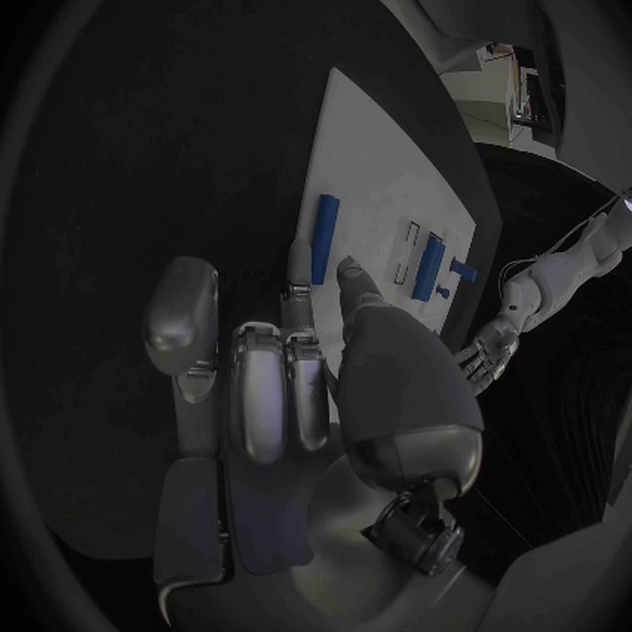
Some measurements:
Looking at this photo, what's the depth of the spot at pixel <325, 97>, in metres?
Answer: Its depth is about 0.103 metres.
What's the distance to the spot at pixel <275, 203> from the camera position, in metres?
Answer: 0.119 metres, roughly.
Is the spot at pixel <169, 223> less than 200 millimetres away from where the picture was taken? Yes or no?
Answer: yes
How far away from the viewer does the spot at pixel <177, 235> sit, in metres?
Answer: I'd estimate 0.094 metres.
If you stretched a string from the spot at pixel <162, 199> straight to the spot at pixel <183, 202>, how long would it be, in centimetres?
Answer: Straight line: 1.2 centimetres.
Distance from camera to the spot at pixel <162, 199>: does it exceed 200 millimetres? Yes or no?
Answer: no
